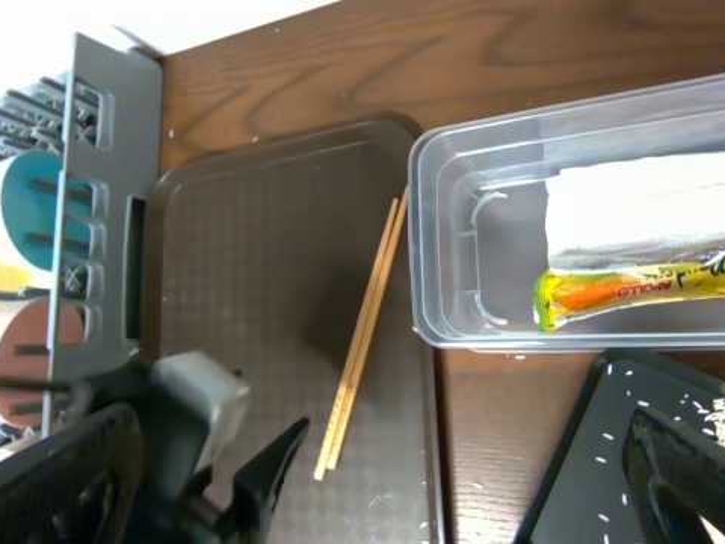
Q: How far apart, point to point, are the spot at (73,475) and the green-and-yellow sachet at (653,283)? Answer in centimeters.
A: As the crow flies, the spot at (73,475) to the green-and-yellow sachet at (653,283) is 32.1 centimeters.
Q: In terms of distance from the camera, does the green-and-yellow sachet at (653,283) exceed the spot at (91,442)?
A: Yes
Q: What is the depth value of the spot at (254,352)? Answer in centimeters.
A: The spot at (254,352) is at a depth of 44.8 centimeters.
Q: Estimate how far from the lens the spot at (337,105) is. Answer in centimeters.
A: From where the picture was taken, the spot at (337,105) is about 45.1 centimeters away.
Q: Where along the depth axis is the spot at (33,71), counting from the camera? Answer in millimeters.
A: Seen from the camera, the spot at (33,71) lies at a depth of 513 millimeters.
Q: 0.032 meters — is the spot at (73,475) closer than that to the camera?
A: No
